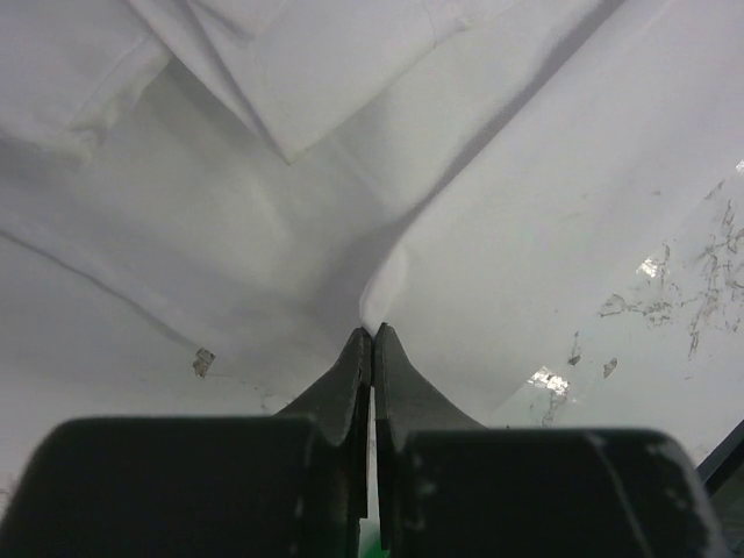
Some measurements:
State the lateral offset of the cloth near x=78, y=61 with respect to the gripper tips. I need it in cm. Tell me briefly.

About 5.5 centimetres left.

How far does the hand need to go straight ahead to be even with the cloth near x=78, y=61? I need it in cm. Tell me briefly.

Roughly 0.6 centimetres.

